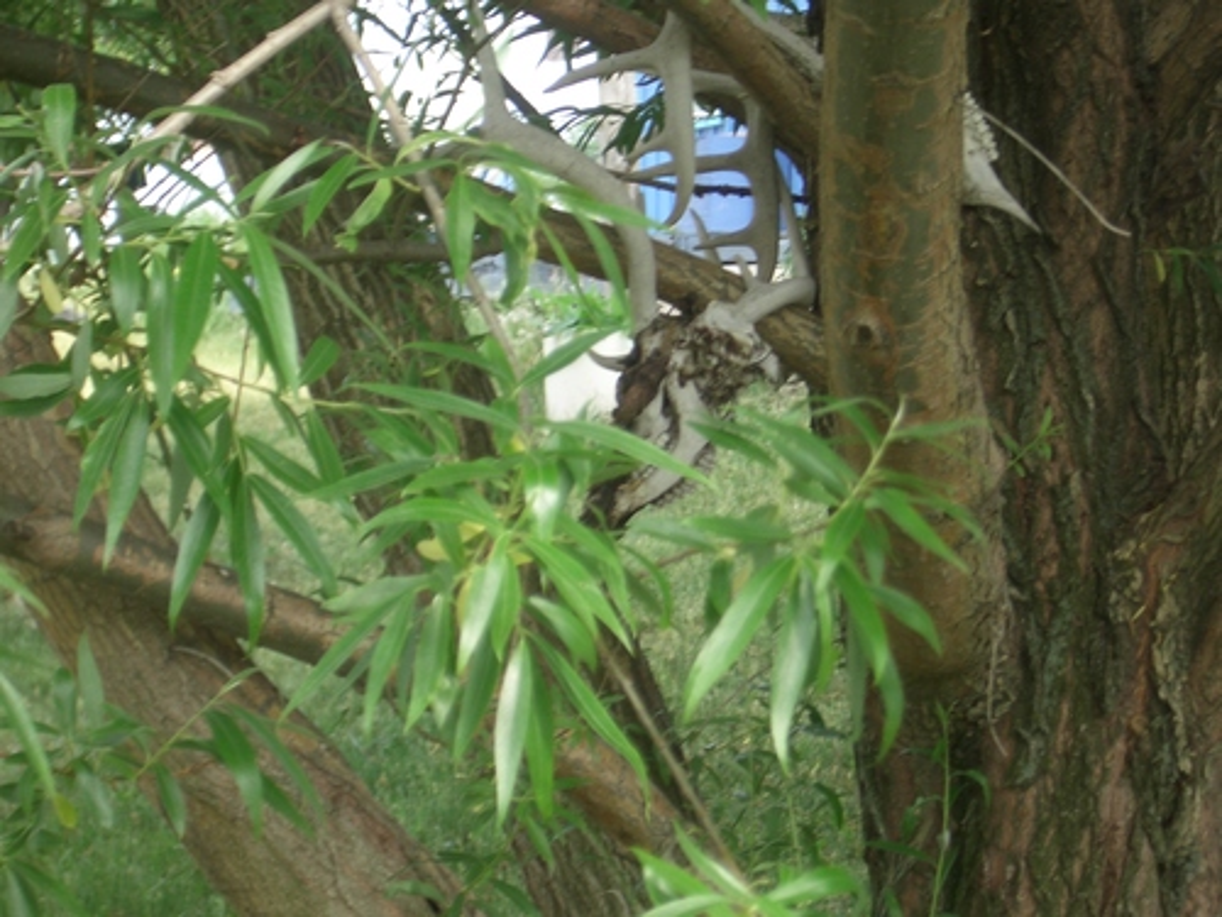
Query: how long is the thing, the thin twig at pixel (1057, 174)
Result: 0.20 metres.
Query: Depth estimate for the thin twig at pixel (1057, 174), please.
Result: 2.70 metres.
